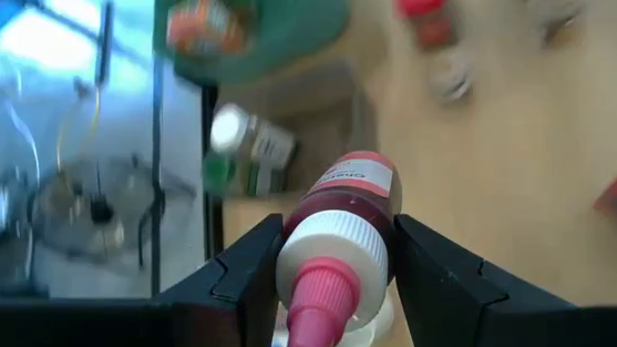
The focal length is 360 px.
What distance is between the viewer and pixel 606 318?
3.8 centimetres

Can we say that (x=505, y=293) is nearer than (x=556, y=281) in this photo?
Yes

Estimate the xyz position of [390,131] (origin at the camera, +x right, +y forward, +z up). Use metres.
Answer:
(0.095, 0.417, 0.049)

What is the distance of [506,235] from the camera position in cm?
33.4

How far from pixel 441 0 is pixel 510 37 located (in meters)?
0.093

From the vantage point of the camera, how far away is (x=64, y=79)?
291.8 cm

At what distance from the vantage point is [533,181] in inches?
13.09

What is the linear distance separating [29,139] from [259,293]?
3802 mm

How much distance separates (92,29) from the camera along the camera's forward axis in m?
2.795

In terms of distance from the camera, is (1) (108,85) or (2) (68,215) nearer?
(2) (68,215)

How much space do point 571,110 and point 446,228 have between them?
156 millimetres

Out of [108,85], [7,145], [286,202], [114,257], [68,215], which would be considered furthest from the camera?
[7,145]

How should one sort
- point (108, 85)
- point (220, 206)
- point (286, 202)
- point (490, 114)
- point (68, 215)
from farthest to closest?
point (108, 85) > point (68, 215) > point (220, 206) > point (286, 202) > point (490, 114)

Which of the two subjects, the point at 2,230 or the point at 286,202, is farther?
the point at 2,230

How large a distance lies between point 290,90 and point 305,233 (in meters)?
0.377

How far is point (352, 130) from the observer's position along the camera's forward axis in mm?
439

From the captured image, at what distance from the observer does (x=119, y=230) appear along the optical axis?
5.509 feet

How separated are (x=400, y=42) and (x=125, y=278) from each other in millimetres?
1971

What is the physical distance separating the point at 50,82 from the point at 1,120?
90.0 centimetres

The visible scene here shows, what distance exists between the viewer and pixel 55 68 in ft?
10.004

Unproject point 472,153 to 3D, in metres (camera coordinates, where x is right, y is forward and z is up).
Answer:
(0.166, 0.365, 0.020)

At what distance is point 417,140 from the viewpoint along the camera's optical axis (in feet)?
1.307

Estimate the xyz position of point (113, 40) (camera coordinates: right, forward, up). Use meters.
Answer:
(-1.470, 2.642, 1.002)
